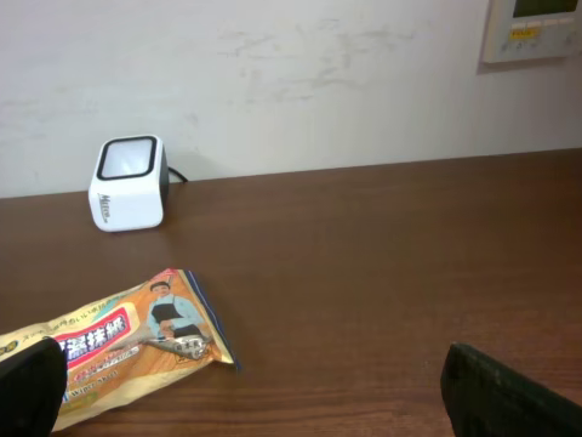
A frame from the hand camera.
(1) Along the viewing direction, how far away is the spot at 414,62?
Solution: around 22.7 inches
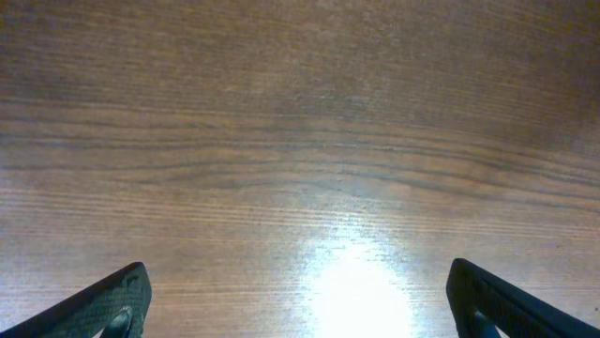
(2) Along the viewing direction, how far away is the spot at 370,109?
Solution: around 6.3 inches
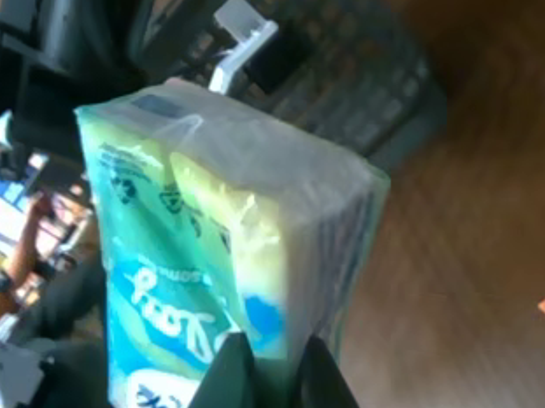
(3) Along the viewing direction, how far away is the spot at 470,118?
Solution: around 21.1 inches
